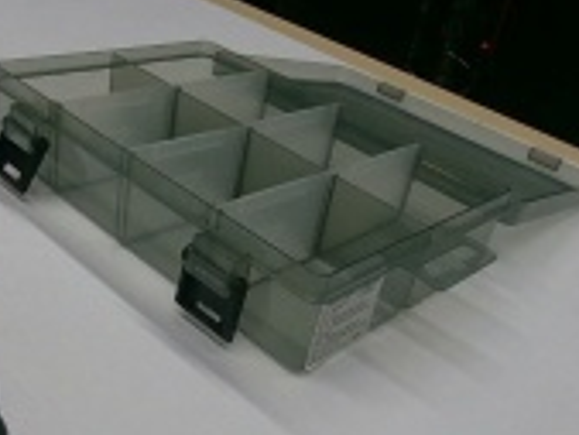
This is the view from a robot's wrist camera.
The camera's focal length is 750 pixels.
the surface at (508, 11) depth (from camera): 1.796 m.
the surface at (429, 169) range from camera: 0.340 m.
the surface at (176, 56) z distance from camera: 0.405 m.
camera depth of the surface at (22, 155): 0.308 m.
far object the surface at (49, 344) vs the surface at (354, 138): The surface at (354, 138).
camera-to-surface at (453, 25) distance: 1.858 m.
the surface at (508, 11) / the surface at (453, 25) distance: 0.133 m.
